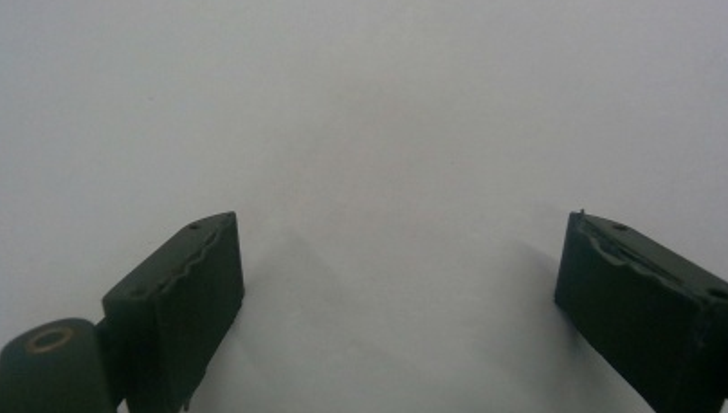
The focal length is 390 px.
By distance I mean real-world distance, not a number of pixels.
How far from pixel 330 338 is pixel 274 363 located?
0.014 meters

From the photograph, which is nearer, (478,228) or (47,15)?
(478,228)

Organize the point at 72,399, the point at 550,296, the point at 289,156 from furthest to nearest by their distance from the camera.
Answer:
the point at 289,156 > the point at 550,296 > the point at 72,399

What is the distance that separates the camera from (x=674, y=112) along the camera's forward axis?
0.129m

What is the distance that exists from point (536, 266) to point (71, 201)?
13.4 centimetres

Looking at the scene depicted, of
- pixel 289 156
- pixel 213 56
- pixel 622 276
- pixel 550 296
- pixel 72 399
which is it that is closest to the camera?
pixel 72 399

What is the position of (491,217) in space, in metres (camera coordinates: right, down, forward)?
(0.036, 0.003, 0.112)

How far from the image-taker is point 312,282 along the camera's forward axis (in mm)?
103

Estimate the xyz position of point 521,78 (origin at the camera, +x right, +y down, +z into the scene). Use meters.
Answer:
(0.055, -0.045, 0.137)

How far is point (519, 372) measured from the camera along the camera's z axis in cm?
9.3

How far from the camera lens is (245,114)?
13.0 centimetres

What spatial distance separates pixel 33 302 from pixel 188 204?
0.146ft

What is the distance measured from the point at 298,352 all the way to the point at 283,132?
68 millimetres

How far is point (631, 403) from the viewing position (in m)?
0.090

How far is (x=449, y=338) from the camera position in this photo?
0.096 m

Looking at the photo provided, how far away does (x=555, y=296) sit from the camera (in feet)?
0.326

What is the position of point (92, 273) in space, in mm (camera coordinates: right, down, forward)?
(-72, 18, 104)

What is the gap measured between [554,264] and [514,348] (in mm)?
26

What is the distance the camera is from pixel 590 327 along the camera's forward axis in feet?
0.254

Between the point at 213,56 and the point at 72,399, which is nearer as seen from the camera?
the point at 72,399

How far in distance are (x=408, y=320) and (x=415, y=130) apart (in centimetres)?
6.0

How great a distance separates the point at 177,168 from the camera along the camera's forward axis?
0.120 metres
